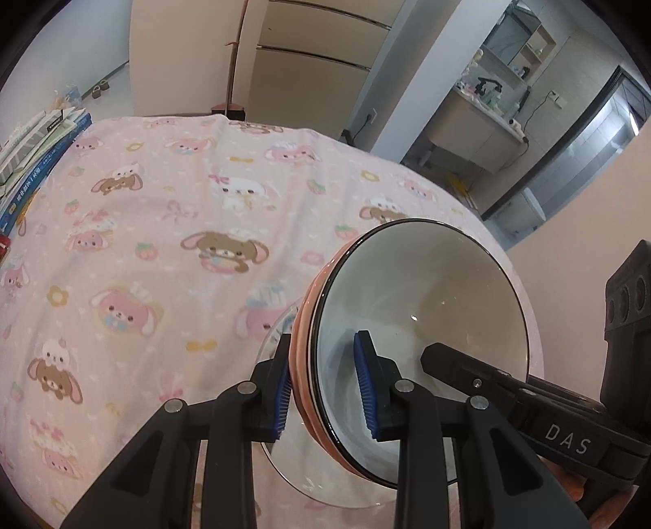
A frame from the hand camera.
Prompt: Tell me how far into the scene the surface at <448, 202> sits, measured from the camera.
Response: Looks like 0.456 m.

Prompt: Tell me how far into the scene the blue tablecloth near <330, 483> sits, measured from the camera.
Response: I can't tell, because I don't see any blue tablecloth.

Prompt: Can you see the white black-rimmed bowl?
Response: yes

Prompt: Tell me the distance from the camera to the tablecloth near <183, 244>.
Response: About 0.241 m from the camera.

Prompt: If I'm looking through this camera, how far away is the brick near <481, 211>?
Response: I can't find the brick in this picture.

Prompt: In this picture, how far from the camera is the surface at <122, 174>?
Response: Around 0.254 m.

